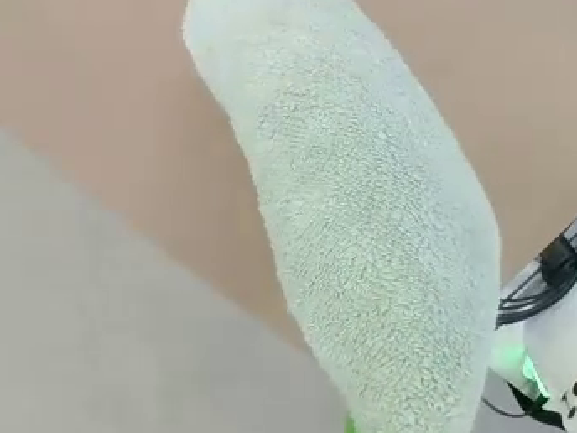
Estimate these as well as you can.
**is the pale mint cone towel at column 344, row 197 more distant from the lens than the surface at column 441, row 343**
Yes.

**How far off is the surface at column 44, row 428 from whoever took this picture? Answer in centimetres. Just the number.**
193.1

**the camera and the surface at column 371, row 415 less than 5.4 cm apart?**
No.

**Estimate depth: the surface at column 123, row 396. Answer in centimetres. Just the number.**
182.5

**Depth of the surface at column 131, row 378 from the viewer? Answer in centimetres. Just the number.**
179.2

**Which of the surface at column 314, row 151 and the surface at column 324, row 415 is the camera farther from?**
surface at column 324, row 415

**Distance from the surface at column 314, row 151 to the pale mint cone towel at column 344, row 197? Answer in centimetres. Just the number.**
1.7

